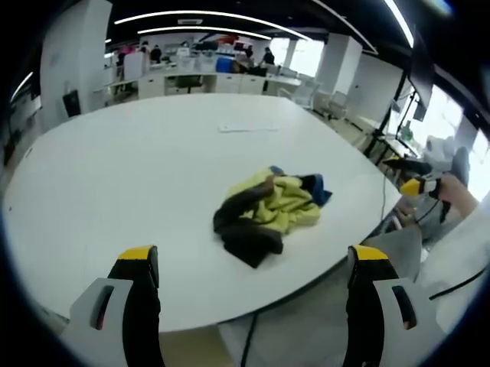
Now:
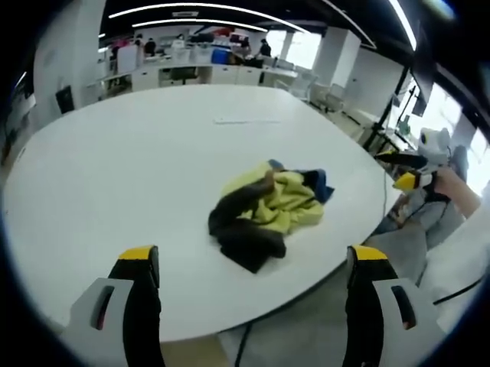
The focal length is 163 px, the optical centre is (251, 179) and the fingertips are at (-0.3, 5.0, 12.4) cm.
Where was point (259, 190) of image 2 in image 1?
[260, 192]
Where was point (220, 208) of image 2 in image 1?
[224, 208]
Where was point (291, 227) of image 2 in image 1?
[289, 227]
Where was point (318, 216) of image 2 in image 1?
[315, 218]
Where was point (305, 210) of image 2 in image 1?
[303, 212]
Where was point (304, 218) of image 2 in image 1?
[302, 219]
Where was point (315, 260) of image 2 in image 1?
[312, 257]
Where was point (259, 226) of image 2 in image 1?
[259, 225]
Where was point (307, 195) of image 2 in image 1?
[305, 198]
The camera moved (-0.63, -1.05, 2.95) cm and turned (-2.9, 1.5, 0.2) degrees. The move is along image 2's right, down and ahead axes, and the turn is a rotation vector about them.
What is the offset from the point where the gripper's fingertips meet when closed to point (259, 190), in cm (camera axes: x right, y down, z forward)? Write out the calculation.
Match in image 1: (260, 192)
Lens distortion: small
Without the rotation = (260, 192) rotated by (2.9, -1.5, -0.2) degrees = (256, 184)
Disparity in y = 184 − 190 = -6 px, too small to triangulate
Estimated depth ≈ 30.2 cm
Right of the camera = (x − centre x) × depth / focal length = (259 − 251) × 30.2 / 163 = 1.5 cm
Down from the camera = (y − centre y) × depth / focal length = (190 − 179) × 30.2 / 163 = 2.0 cm
Offset = (right, down, depth) − fingertips = (1.5, 2.0, 30.2) − (-0.3, 5.0, 12.4) = (1.8, -3.0, 17.8) cm
Would the fingertips close on that exact spot? no
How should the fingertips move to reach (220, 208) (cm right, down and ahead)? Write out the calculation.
Match in image 1: (224, 208)
Lens distortion: small
Without the rotation = (224, 208) rotated by (2.9, -1.5, -0.2) degrees = (220, 200)
Disparity in y = 200 − 208 = -8 px, too small to triangulate
Estimated depth ≈ 29.4 cm
Right of the camera ≈ -5.8 cm
Down from the camera ≈ 5.4 cm
Offset = (right, down, depth) − fingertips = (-5.8, 5.4, 29.4) − (-0.3, 5.0, 12.4) = (-5.5, 0.4, 17.0) cm
Would the fingertips close on that exact spot? no
